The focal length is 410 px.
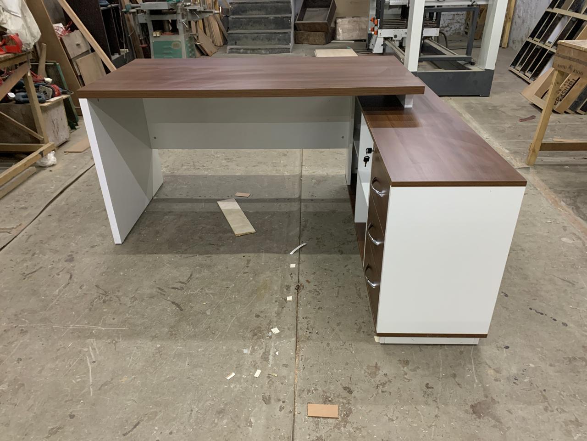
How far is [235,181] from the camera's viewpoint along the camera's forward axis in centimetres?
296

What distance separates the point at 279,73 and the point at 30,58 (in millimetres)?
2090

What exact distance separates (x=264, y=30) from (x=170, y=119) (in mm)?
5087

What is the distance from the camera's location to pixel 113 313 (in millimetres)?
1799

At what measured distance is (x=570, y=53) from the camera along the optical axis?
2.58 metres

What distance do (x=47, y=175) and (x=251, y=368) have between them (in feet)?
7.86

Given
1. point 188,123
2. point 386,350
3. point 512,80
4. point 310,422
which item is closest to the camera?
point 310,422

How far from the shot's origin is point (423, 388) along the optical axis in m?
1.46

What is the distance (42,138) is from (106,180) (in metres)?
1.53

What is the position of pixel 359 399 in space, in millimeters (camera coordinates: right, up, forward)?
(231, -623, 1424)

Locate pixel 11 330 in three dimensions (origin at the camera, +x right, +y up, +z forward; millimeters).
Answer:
(-1188, -462, 1719)

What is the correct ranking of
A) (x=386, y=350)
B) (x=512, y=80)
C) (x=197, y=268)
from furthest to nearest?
(x=512, y=80), (x=197, y=268), (x=386, y=350)

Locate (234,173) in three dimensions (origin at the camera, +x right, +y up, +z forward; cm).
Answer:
(-45, 36, 308)

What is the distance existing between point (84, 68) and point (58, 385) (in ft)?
12.4

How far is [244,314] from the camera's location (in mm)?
1791

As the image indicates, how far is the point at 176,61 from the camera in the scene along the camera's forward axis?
2.42 m

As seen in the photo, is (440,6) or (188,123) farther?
(440,6)

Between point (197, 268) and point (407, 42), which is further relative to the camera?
point (407, 42)

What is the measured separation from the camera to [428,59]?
14.7 ft

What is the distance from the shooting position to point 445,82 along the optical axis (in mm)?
4461

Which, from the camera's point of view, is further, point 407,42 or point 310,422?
point 407,42

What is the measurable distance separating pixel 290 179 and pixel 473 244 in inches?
69.5

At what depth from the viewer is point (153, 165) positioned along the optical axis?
9.00 feet
